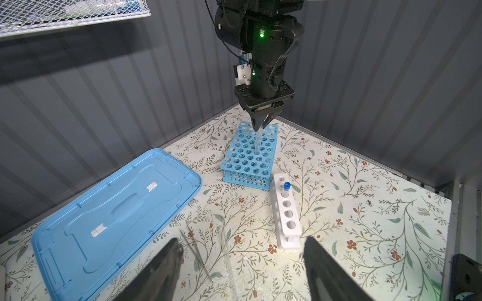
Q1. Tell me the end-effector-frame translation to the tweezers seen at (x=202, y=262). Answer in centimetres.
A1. 7.5 left / 25.4 down / 14.9 forward

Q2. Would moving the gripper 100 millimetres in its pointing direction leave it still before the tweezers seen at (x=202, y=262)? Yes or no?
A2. yes

